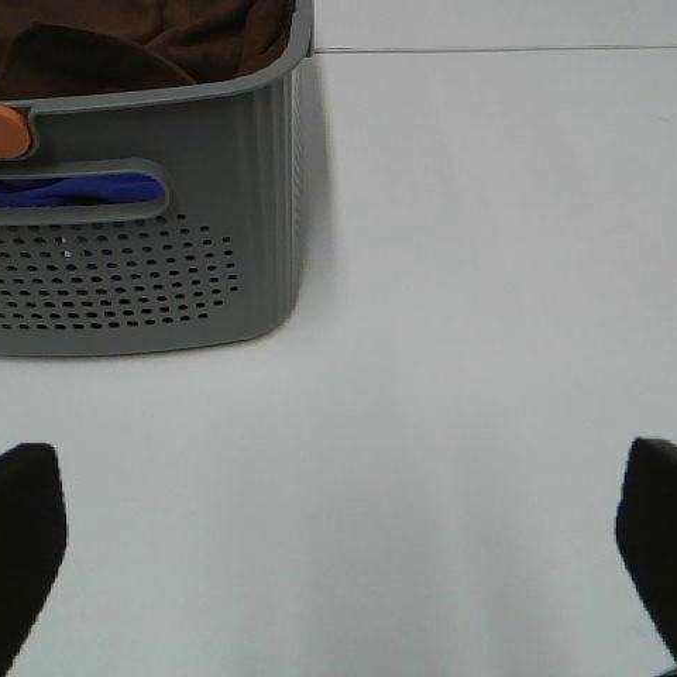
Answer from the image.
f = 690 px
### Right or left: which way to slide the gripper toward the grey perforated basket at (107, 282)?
The side of the gripper that the grey perforated basket at (107, 282) is on is the left.

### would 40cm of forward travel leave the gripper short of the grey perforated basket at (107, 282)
nope

